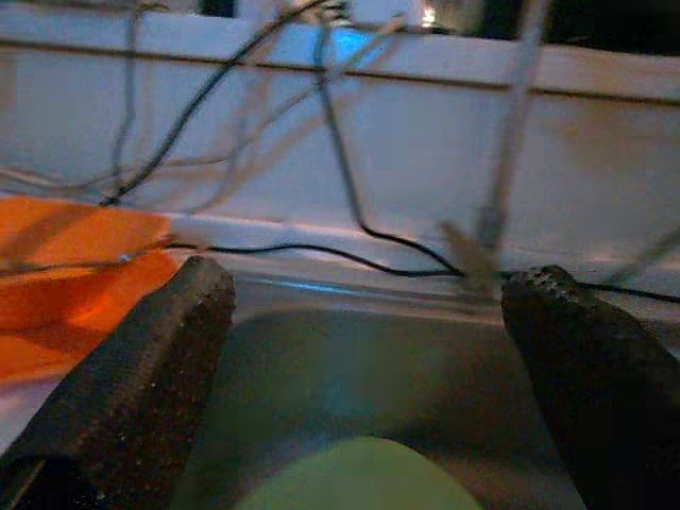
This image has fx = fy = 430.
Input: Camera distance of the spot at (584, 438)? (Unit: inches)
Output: approximately 2.9 inches
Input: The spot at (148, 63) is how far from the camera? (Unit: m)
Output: approximately 0.416 metres
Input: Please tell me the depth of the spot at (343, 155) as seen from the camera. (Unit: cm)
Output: approximately 43.7 centimetres
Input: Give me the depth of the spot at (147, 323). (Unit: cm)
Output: approximately 6.7 centimetres
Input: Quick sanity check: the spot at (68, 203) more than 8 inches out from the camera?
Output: yes
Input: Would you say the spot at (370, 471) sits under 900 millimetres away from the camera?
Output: yes
